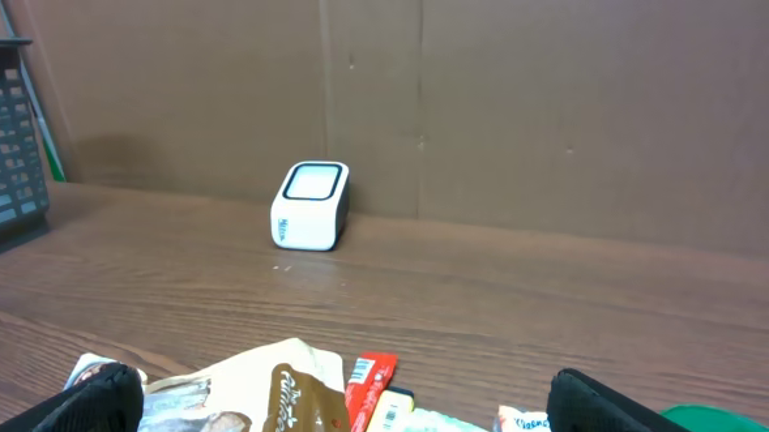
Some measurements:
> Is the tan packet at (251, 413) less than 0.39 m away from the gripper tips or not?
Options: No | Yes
Yes
